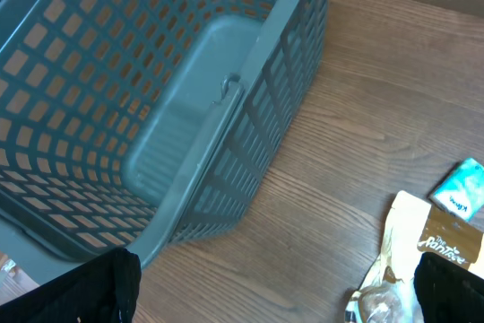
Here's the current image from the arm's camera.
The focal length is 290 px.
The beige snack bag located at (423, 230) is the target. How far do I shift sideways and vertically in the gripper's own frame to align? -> right by 18.5 cm, down by 16.1 cm
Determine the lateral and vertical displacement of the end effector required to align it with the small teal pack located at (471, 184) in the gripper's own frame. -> right by 25.8 cm, down by 12.0 cm
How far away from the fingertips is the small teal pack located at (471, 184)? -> about 38.3 cm
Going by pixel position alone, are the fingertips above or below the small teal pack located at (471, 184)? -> below
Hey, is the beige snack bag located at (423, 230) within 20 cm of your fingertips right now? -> no
